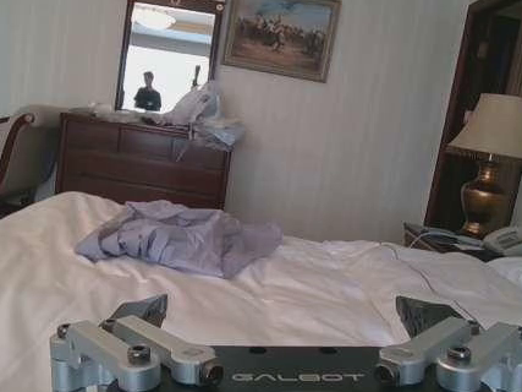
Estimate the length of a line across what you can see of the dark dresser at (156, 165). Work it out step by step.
Actual span ≈ 112.9 cm
Edges: (60, 152), (227, 175)
Apparent span = √((227 − 60)² + (175 − 152)²) = 169 px
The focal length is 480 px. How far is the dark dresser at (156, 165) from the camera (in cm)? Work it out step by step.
Depth = focal length × actual span ÷ apparent span = 480 × 112.9 ÷ 169 = 320.7 cm
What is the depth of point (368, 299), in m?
1.18
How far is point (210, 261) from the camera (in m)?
1.21
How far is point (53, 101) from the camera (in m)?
3.62
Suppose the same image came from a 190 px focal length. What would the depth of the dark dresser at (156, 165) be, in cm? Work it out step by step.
Depth = focal length × actual span ÷ apparent span = 190 × 112.9 ÷ 169 = 126.9 cm
